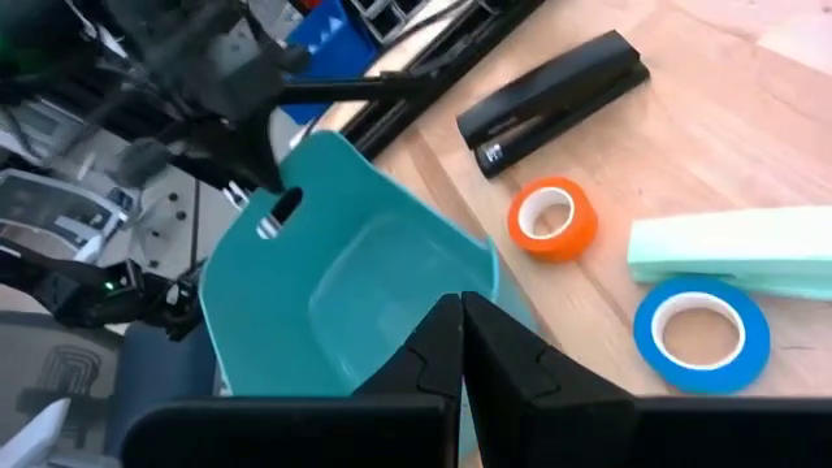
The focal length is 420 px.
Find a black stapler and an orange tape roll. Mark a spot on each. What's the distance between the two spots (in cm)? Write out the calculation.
Black stapler: pixel (553, 85), depth ≈ 32.7 cm
Orange tape roll: pixel (553, 217), depth ≈ 33.4 cm
Difference in the image plane ≈ 10.3 cm
Depth difference = 33.4 − 32.7 = 0.7 cm
Total distance = √(difference in the image plane² + depth difference²) = √(10.3² + 0.7²) = 10.3 cm
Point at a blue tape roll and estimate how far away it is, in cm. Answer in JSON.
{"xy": [698, 330], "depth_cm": 24.2}
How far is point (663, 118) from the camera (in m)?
0.32
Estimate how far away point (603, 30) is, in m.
0.39
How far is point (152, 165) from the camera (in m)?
0.28
